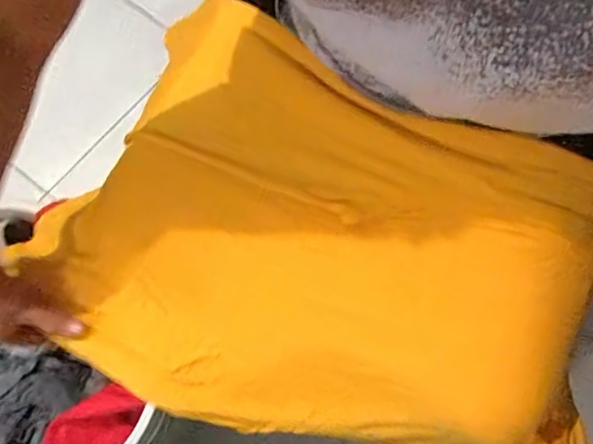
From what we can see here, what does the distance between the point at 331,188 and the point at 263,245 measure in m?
0.076

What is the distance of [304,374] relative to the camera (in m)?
0.460

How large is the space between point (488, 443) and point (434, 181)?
221 mm

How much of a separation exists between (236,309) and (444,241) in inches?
7.50

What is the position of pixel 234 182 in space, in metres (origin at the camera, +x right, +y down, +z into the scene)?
(-0.052, -0.033, 0.453)

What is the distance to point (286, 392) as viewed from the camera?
1.532 ft

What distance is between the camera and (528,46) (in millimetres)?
280

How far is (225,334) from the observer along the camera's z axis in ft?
1.554

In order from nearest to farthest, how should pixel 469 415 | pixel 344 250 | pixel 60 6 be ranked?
pixel 60 6
pixel 469 415
pixel 344 250

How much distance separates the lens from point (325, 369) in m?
0.453

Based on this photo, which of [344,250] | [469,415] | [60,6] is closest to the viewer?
[60,6]

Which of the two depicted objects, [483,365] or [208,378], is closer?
[483,365]

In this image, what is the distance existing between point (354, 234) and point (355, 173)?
0.051 metres

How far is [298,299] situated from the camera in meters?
0.453

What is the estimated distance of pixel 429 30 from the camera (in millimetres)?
334

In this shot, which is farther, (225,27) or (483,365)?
(225,27)

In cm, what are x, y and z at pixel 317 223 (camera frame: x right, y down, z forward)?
(1.8, 0.2, 44.3)

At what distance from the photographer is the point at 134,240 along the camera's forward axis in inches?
18.28

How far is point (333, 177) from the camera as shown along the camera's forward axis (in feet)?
1.453

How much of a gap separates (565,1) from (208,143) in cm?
28.7

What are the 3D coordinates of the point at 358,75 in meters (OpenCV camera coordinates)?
(0.050, -0.114, 0.421)

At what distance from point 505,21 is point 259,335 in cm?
31.4

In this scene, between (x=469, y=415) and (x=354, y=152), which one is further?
(x=354, y=152)
